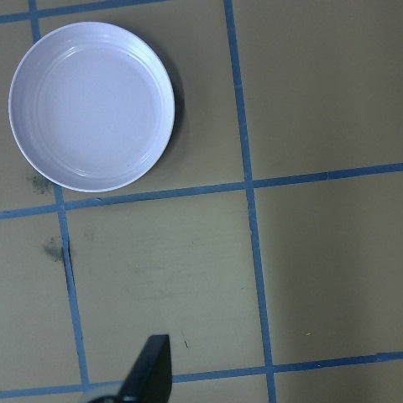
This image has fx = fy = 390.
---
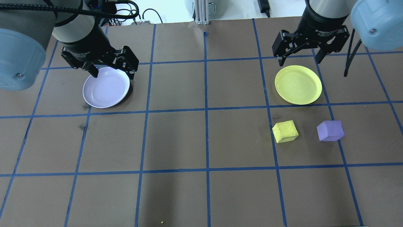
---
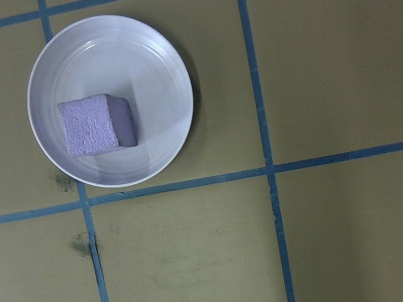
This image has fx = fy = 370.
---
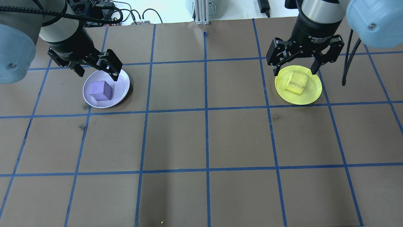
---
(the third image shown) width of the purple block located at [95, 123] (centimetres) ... 7.9
